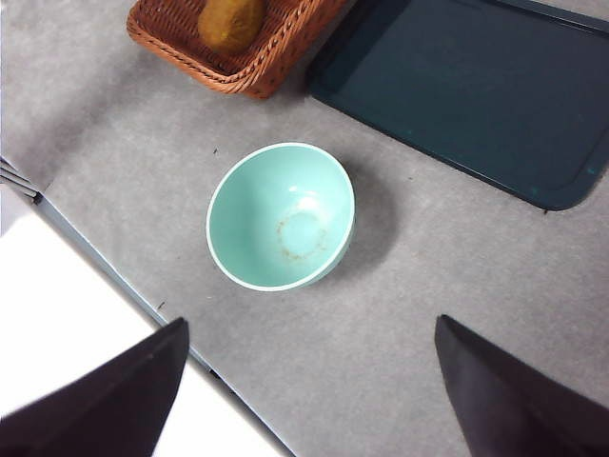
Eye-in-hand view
<question>Euclidean distance to the gripper's fingertips: which is smaller, that of the bowl at (281, 215) or that of the flat black tray at (466, 95)? Name the object.</question>
<answer>the bowl</answer>
<question>From the gripper's fingertips, is the yellow-brown fruit at (230, 21) at most 8 in away in a straight line?</question>
<answer>no</answer>
